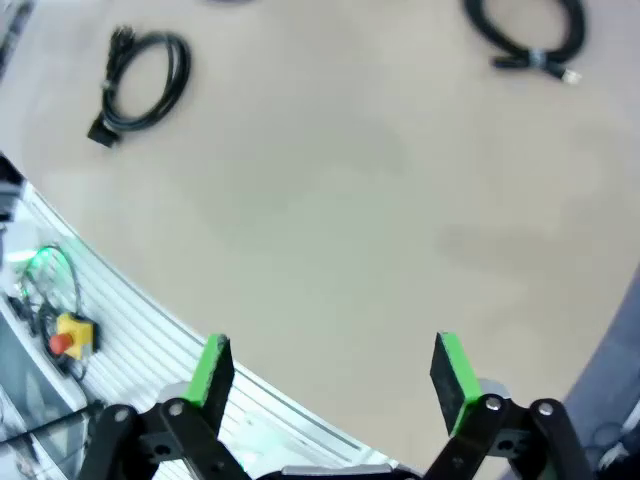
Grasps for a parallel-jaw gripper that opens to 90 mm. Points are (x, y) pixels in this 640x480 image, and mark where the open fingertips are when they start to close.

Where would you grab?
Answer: [[161, 50], [174, 29]]

